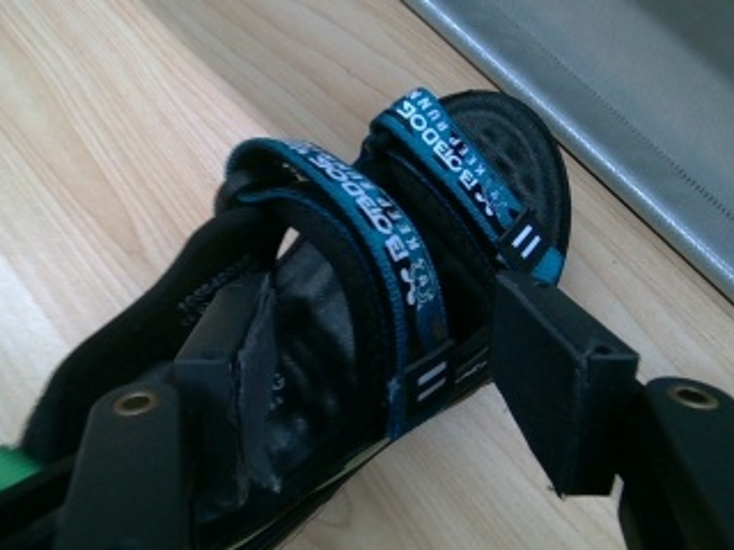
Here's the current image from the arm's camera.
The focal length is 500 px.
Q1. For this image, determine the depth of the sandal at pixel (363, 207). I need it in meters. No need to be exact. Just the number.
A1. 0.10

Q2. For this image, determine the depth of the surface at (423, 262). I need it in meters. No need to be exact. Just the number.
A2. 0.11

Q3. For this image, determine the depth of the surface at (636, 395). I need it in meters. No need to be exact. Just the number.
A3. 0.07

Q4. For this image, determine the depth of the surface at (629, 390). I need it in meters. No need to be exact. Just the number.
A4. 0.07

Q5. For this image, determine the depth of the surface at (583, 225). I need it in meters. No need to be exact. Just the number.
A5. 0.20

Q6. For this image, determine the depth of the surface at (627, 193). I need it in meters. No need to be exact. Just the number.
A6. 0.20

